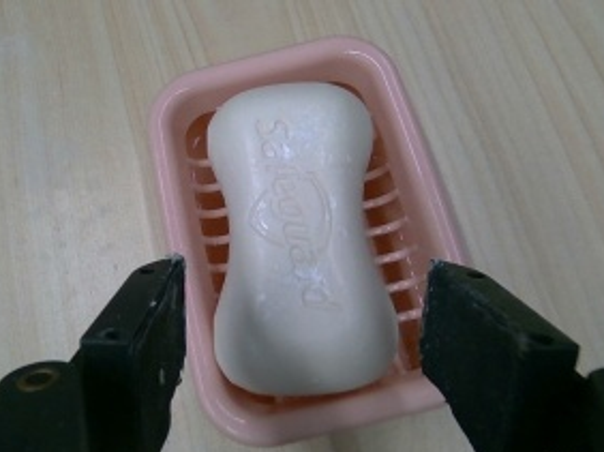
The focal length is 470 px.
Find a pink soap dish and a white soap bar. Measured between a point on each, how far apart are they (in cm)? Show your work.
Pink soap dish: pixel (412, 232), depth: about 14.8 cm
White soap bar: pixel (305, 313), depth: about 11.8 cm
Gap across the image: about 4.3 cm
Depth gap = 14.8 - 11.8 = 3.0 cm
Straight-line distance = sqrt(gap across the image^2 + depth gap^2) = sqrt(4.3^2 + 3.0^2) = 5.2 cm
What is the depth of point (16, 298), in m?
0.178
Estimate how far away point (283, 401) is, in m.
0.131
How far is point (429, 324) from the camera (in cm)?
9.5
